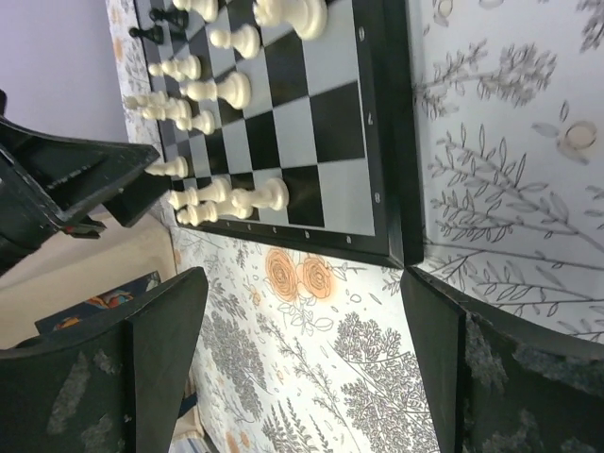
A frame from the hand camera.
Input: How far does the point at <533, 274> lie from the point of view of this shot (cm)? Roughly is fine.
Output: 13 cm
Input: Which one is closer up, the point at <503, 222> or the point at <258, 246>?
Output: the point at <503, 222>
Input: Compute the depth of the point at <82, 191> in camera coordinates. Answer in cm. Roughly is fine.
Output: 27 cm
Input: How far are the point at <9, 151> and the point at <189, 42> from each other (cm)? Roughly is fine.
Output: 15 cm
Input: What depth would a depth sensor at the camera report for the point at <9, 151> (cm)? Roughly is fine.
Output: 26 cm
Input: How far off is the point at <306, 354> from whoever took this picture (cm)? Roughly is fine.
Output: 26 cm
